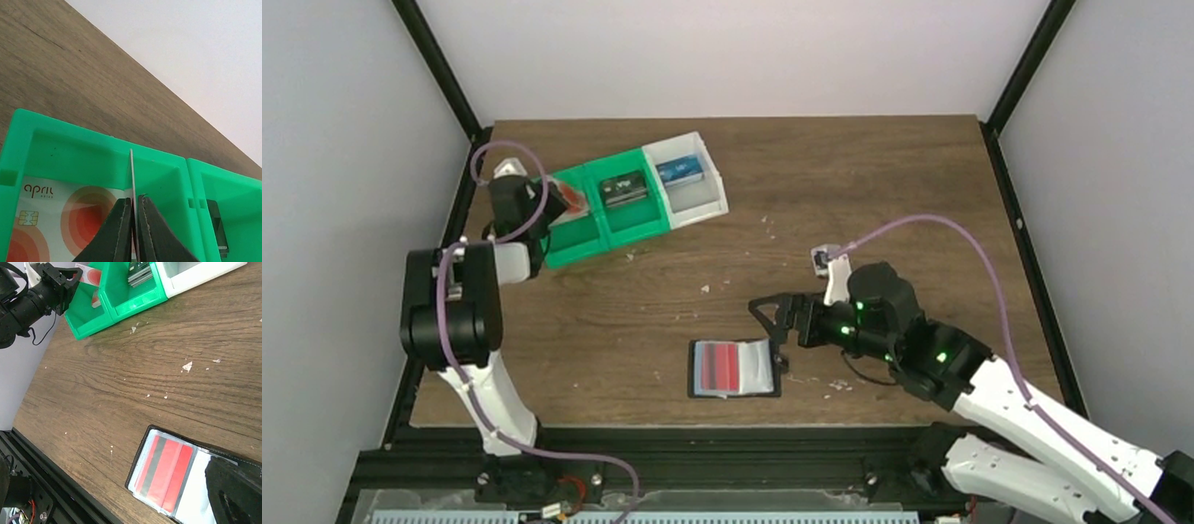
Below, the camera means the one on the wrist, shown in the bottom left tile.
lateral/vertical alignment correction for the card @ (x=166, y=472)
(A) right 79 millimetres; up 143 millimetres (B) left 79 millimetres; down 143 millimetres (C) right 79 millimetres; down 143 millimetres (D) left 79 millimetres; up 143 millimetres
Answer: (C) right 79 millimetres; down 143 millimetres
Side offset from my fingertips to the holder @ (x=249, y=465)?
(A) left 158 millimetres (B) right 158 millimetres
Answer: (B) right 158 millimetres
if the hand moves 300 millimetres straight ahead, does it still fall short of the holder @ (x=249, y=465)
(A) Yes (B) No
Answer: (B) No
